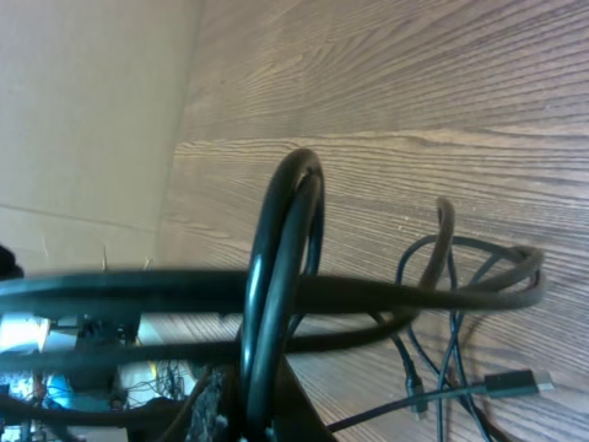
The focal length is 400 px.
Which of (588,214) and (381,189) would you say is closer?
(588,214)

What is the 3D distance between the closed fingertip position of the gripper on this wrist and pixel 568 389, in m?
0.261

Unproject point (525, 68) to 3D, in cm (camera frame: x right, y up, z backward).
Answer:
(17.7, 11.8, -32.1)

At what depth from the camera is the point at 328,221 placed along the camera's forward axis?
18.48 inches

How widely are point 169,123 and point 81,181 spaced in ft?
0.812

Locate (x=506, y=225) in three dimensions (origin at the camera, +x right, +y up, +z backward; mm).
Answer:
(158, -3, -314)

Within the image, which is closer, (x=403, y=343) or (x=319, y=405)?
(x=403, y=343)

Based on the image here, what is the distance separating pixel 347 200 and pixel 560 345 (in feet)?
0.769

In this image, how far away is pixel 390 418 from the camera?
364 millimetres

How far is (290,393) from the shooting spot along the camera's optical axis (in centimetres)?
6.9

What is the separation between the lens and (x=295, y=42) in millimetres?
589

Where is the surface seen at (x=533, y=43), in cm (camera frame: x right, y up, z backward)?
(18.2, 13.6, -32.0)

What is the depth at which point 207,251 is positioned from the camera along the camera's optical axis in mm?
707

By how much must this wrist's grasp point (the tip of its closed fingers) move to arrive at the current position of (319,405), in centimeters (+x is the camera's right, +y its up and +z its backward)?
(3.5, -16.5, -34.0)

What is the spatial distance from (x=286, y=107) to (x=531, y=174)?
355mm

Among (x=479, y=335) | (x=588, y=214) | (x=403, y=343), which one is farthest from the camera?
(x=403, y=343)

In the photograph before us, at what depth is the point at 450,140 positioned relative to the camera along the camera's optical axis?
14.27 inches

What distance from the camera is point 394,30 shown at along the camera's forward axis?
17.15 inches

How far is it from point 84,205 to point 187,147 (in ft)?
0.870

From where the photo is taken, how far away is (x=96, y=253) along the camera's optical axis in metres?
0.881

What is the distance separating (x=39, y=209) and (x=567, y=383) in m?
0.906

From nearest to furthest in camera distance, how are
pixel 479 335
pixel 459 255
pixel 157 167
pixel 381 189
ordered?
1. pixel 479 335
2. pixel 459 255
3. pixel 381 189
4. pixel 157 167

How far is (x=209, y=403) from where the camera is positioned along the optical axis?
2.53 inches

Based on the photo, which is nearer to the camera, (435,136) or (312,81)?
(435,136)

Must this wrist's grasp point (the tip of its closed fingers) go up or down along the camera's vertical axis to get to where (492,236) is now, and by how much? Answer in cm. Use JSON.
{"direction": "up", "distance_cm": 2.3}

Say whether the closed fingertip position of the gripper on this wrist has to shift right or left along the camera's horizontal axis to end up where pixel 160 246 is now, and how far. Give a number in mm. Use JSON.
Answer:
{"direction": "left", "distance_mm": 309}

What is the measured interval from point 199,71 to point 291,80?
405 millimetres
